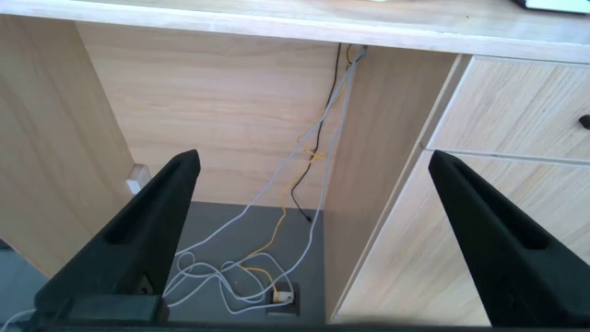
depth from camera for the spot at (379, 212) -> 0.555 metres.
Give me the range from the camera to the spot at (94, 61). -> 0.876 metres.
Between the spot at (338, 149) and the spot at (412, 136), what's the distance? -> 0.575 metres.
